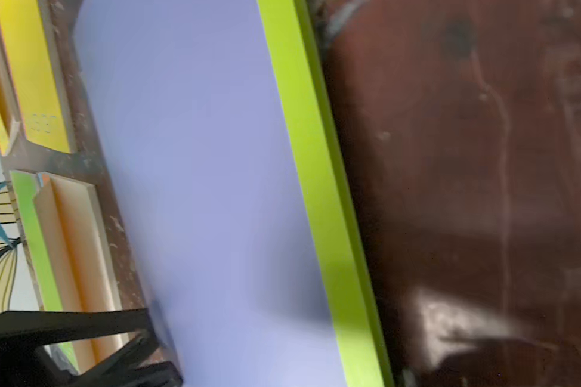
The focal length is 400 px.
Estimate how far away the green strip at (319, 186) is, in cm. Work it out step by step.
Real size: about 1.2 cm
Opposite edges: (302, 191), (346, 180)
Size in the image = sqrt((346 - 302)^2 + (191 - 180)^2) = 45 px
Distance from the camera = focal length * real size / size in the image = 400 * 1.2 / 45 = 10.7 cm
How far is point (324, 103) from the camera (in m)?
0.096
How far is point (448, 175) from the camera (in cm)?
8.2
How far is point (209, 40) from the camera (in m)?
0.118
